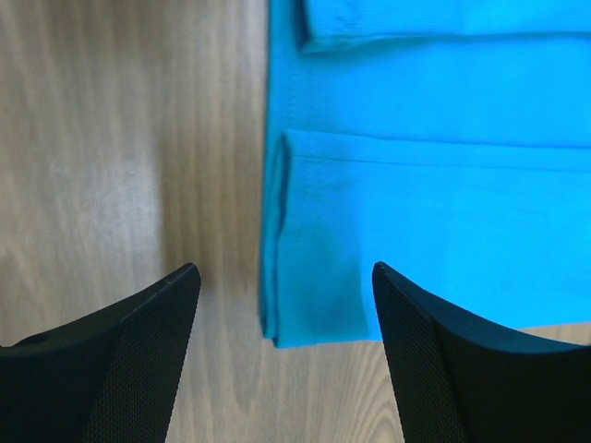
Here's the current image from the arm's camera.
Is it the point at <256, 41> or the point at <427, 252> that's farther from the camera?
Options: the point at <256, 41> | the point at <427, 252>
the point at <427, 252>

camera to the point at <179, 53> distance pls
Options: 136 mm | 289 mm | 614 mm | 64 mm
136 mm

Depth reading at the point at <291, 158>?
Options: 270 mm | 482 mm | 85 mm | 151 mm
151 mm

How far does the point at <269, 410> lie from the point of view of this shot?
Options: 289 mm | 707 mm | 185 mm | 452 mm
185 mm

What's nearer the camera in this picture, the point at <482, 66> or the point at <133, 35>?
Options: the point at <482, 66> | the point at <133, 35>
the point at <133, 35>

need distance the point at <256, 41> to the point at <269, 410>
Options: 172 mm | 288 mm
172 mm

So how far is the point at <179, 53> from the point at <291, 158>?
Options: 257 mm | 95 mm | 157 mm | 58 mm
58 mm

